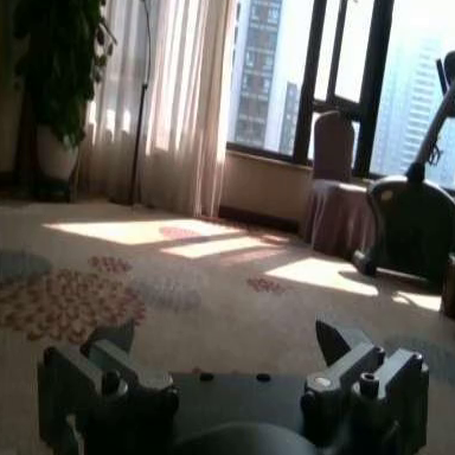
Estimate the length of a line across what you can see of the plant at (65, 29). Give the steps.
Real size ~ 65.9 cm
Edge pixels: (15, 33), (107, 26)
Size in the image = sqrt((107 - 15)**2 + (33 - 26)**2) = 92 px
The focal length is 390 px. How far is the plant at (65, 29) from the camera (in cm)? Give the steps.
Distance = focal length * real size / size in the image = 390 * 65.9 / 92 = 279.4 cm
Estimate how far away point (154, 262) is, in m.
2.026
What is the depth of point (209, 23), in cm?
339.2
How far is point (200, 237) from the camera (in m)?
2.721
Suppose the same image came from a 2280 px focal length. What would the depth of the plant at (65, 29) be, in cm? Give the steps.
Distance = focal length * real size / size in the image = 2280 * 65.9 / 92 = 1633.2 cm
